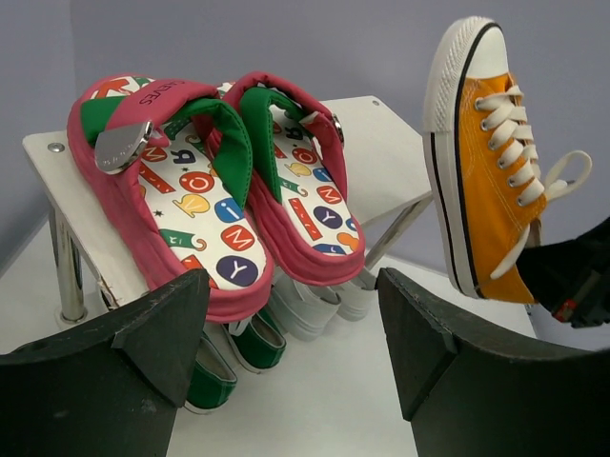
Q: How far forward until the jaws are level with the green sneaker at (259,347) in inches?
A: Roughly 4.4in.
Q: Does the flip-flop at (174,204) lie left or right of the jaws?
A: Left.
Q: The green sneaker at (259,347), left or right of the fingertips, and how much in inches?
A: 2.3in left.
Q: Along the gripper's pointing direction, how far is the fingertip plane from the flip-flop at (174,204) in inches?
A: Roughly 3.7in.
